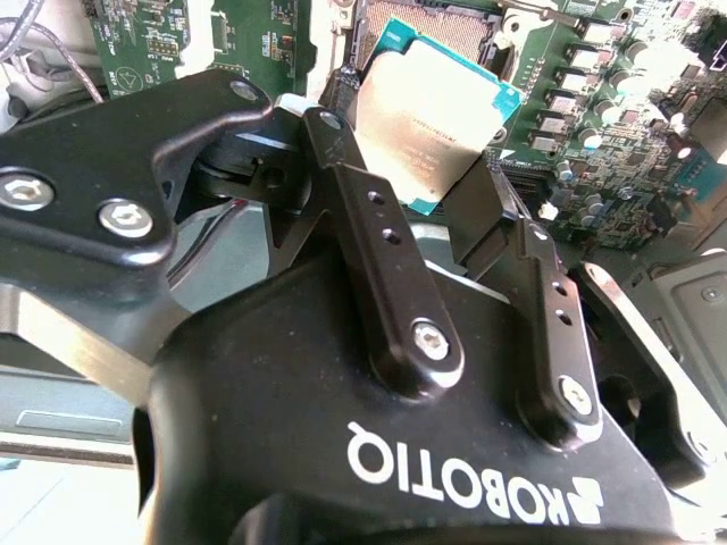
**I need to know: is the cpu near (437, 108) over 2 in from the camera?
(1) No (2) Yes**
(2)

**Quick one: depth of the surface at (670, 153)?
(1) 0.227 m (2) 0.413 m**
(1)

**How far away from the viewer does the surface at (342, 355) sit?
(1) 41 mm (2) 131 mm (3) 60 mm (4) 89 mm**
(3)

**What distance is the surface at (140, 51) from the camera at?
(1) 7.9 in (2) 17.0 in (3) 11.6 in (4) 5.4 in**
(1)

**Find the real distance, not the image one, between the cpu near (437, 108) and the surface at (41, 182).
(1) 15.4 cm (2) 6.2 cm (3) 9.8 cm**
(3)

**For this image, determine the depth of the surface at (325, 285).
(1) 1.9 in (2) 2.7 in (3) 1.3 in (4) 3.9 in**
(2)

